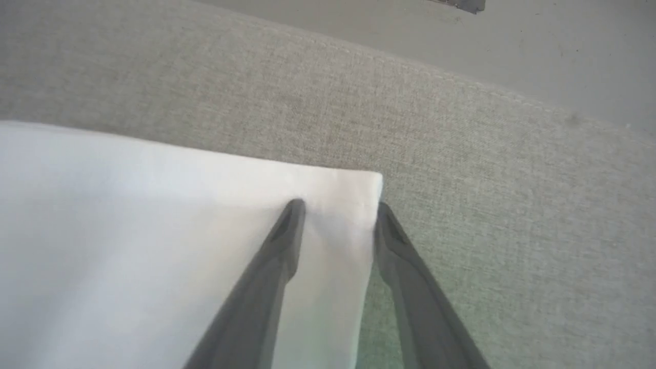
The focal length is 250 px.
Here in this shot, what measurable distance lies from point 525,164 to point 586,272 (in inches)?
2.09

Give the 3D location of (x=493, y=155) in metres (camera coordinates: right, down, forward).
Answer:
(0.075, -0.013, 0.115)

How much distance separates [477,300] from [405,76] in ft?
0.341

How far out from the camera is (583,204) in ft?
0.366

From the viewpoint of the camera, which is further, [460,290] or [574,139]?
[574,139]

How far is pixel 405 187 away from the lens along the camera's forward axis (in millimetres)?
108

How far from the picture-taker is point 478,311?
0.098 meters

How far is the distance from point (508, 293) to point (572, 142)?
83 mm

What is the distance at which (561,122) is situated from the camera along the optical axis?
125 mm

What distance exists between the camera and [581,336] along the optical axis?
102mm

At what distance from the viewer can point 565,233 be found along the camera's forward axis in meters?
0.108

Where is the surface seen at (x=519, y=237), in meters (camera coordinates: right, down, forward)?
(0.081, 0.022, 0.105)

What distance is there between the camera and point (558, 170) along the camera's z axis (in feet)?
0.376

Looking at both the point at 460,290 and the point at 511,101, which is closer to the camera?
the point at 460,290

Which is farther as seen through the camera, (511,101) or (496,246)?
(511,101)

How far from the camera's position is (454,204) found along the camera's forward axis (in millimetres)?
108

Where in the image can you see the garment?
(128, 215)

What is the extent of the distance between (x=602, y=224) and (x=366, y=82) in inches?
4.97
